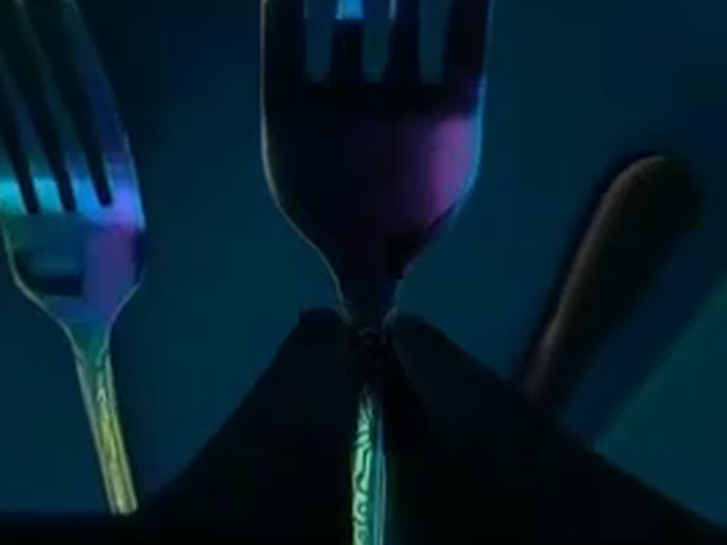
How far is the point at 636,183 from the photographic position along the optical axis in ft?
0.56

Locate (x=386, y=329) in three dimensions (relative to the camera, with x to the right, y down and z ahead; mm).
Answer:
(2, 6, 101)

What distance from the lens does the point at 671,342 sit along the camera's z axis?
7.48 inches

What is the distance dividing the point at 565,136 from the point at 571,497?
0.357 feet

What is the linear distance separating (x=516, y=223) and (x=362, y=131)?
0.07 metres

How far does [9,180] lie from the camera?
14.5 centimetres

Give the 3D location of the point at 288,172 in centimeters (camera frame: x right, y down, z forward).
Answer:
(-0.9, -1.2, 10.1)

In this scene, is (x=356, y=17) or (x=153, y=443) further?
(x=153, y=443)

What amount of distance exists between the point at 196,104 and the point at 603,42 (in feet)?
0.24

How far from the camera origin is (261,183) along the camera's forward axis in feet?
0.52

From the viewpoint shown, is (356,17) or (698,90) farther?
(698,90)

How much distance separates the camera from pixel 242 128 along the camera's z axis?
15.2 centimetres

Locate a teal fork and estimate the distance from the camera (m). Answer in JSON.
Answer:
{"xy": [367, 150], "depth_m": 0.102}

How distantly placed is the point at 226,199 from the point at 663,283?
90mm

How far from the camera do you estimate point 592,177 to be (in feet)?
0.55

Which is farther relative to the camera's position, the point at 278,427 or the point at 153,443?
the point at 153,443

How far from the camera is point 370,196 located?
10.2cm

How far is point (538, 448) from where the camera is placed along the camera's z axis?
73 millimetres
